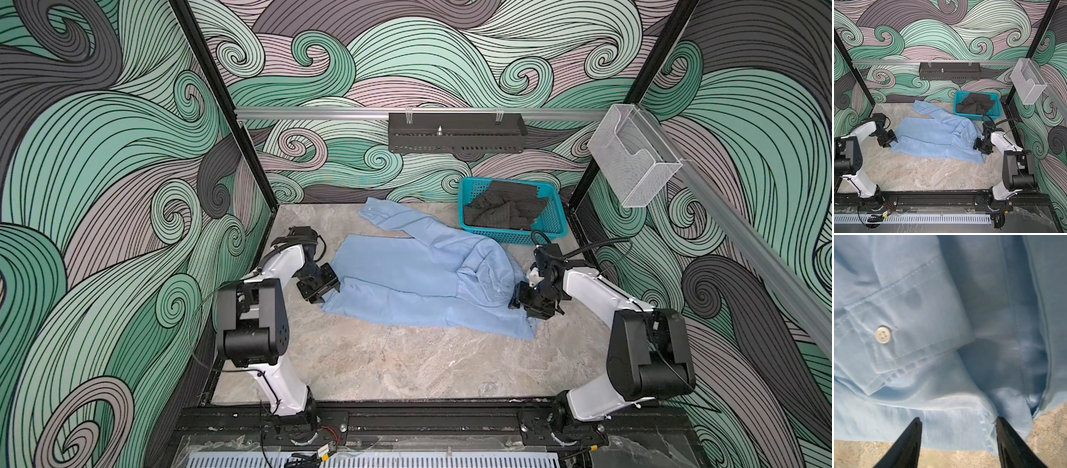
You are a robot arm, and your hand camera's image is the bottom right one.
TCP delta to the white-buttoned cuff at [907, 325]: left 1.3 inches, up 2.4 inches and forward 1.1 inches
